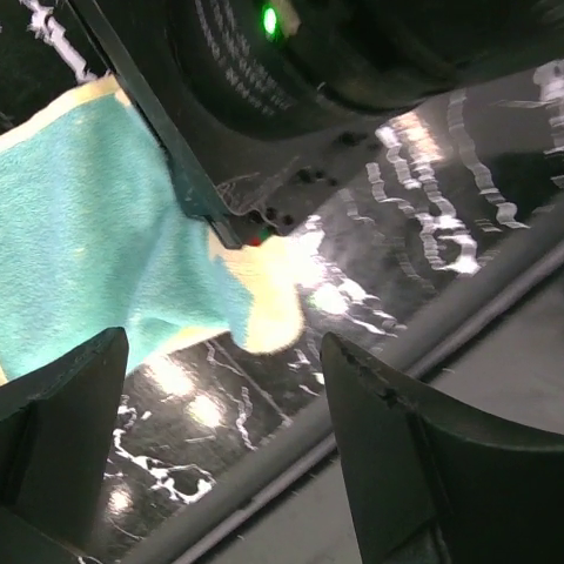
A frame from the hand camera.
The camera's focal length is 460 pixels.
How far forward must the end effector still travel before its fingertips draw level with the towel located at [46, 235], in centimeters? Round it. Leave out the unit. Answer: 8
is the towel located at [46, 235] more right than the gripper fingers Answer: No.
